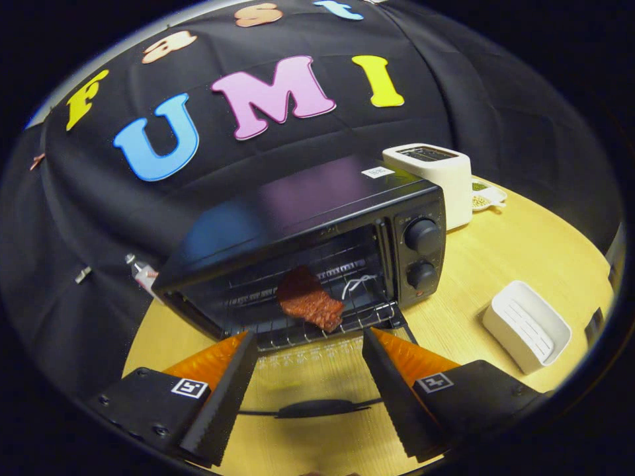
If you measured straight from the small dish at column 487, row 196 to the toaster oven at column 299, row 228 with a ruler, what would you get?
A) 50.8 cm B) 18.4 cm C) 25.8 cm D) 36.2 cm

A

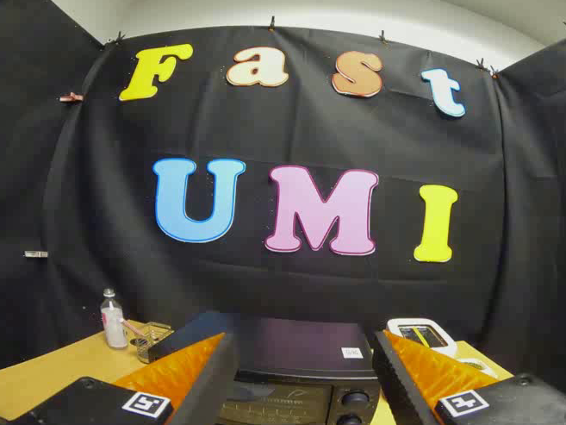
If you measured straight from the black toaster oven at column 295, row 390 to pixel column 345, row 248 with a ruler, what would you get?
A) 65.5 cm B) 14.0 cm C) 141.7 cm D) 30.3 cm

A

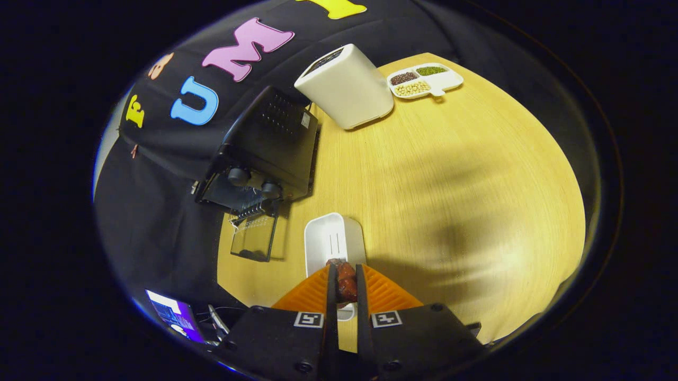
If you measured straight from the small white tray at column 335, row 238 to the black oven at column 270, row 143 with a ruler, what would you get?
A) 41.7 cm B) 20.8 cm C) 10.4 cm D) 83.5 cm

B

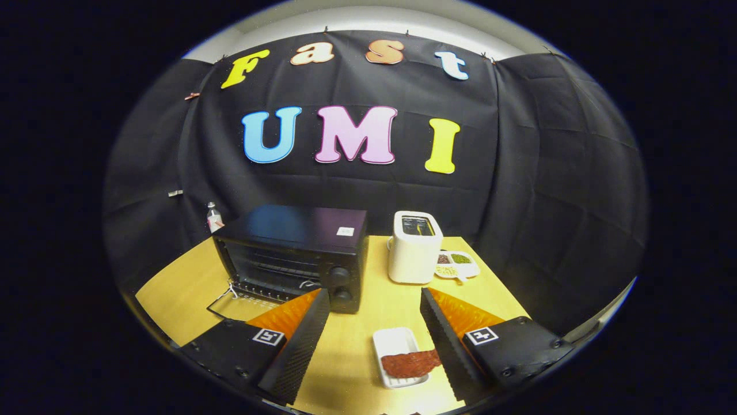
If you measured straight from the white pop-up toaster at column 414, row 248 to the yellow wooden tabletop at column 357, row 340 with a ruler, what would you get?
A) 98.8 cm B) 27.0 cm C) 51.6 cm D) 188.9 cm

B

